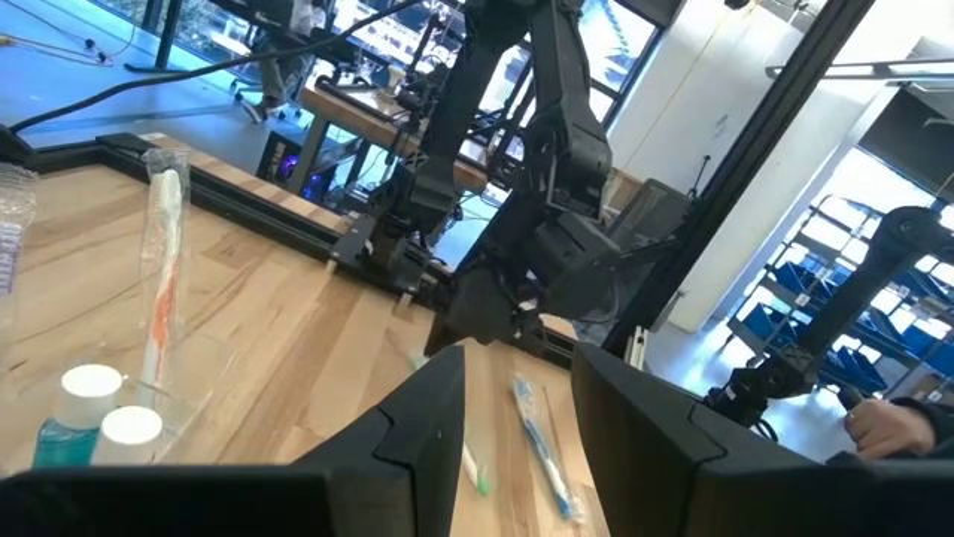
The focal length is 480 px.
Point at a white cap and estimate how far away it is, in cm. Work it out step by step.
Position in the image: (91, 382)
Endpoints: (80, 428), (95, 364)
Span in pixels = sqrt((95 - 80)**2 + (428 - 364)**2) = 66 px
Actual span ~ 2.9 cm
Depth = focal length * actual span / span in pixels = 480 * 2.9 / 66 = 21.1 cm
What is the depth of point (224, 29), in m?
3.859
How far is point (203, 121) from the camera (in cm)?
336.4
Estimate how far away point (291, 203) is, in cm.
75.9
